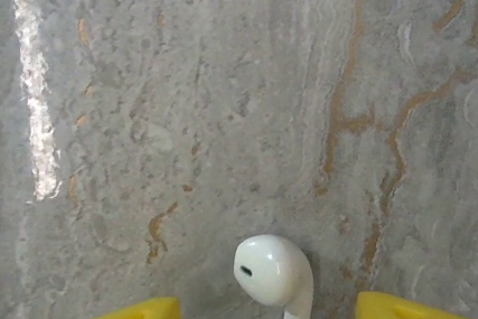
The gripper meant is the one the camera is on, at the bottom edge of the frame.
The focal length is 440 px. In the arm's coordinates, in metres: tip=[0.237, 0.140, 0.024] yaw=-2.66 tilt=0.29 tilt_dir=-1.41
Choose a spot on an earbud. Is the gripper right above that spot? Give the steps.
Earbud: at (273, 270)
Spot straight below the gripper: (267, 305)
Error right in the image ≈ 0.001 m
Error up in the image ≈ 0.008 m
Image right, in the arm's axes = (cos(yaw), sin(yaw)) = (cos(-2.66), sin(-2.66)) = (-0.886, -0.463)
Image up, in the arm's axes = (-sin(yaw), cos(yaw)) = (0.463, -0.886)
Move = error right × image right + error up × image up = 0.001 × (-0.886, -0.463) + 0.008 × (0.463, -0.886) = (0.003, -0.008) m
Goal = tip + move = (0.237, 0.140) + (0.003, -0.008) = (0.240, 0.132) m
Distance to move = √(0.003² + (-0.008)²) = 0.009 m
Lined up (within 0.02 m)? 0.009 < 0.02, so yes
